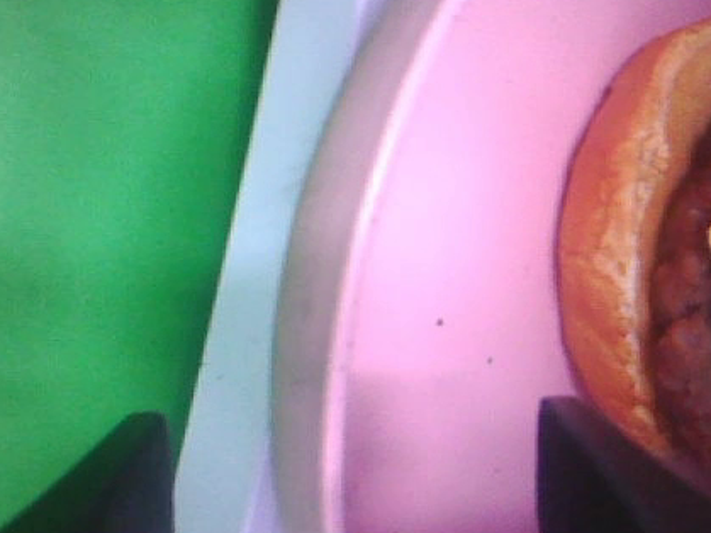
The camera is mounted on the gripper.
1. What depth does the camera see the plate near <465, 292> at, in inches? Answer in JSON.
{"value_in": 7.4}
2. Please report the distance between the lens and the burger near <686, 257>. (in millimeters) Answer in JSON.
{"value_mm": 184}
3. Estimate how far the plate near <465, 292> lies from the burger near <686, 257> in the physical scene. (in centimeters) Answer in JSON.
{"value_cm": 4.8}
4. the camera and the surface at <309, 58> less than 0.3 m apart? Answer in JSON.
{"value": true}
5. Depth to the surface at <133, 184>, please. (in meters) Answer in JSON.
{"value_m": 0.180}
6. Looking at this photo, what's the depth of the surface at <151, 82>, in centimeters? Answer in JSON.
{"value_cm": 18.0}
